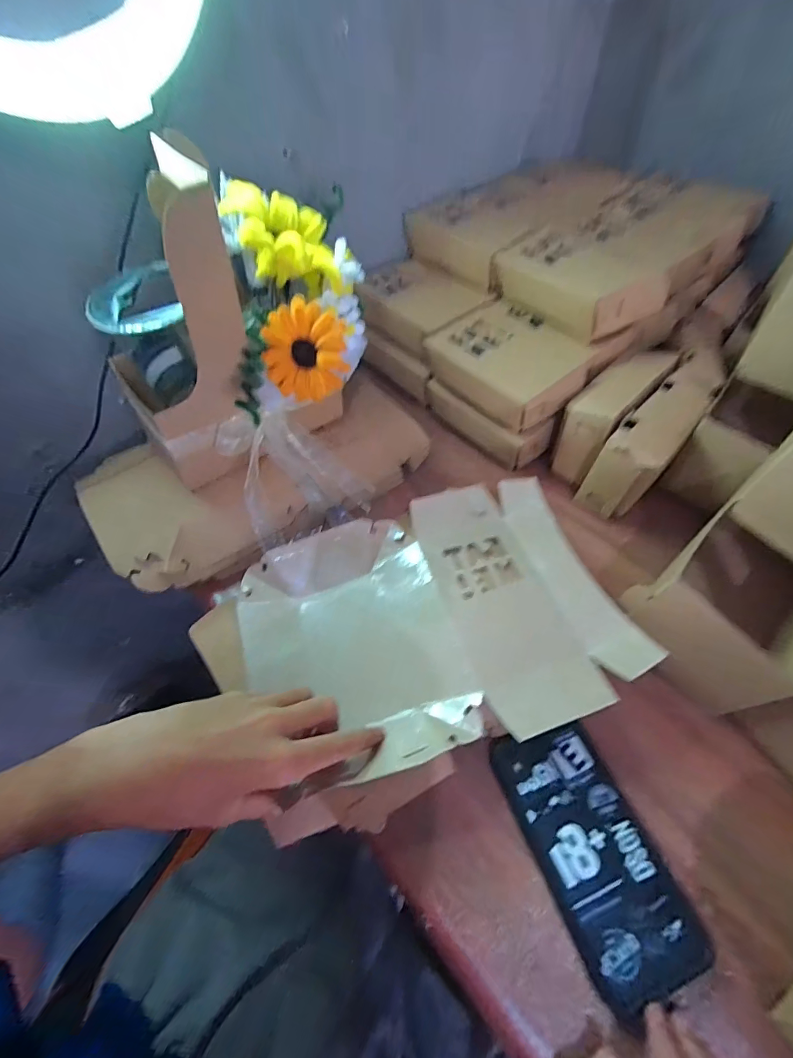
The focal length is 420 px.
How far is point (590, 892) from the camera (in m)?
0.275
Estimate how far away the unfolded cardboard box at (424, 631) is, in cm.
35.2
